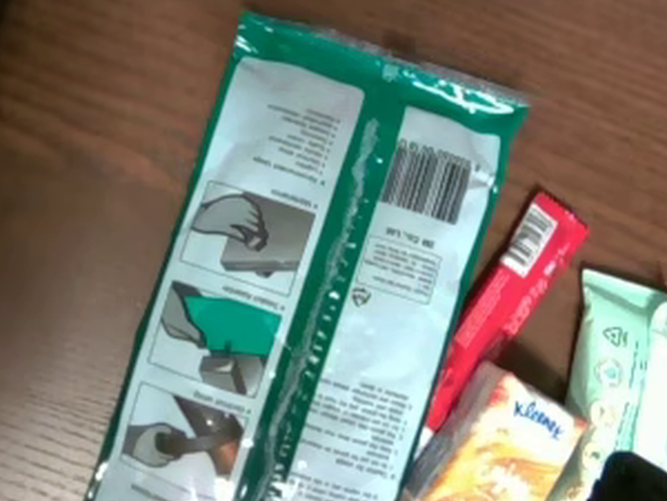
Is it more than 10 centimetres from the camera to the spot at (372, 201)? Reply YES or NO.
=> YES
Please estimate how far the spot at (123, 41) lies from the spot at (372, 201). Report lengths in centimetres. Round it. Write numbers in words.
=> fourteen centimetres
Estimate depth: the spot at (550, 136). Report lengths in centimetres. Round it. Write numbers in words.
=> thirty-six centimetres
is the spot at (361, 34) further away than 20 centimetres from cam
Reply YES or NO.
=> YES
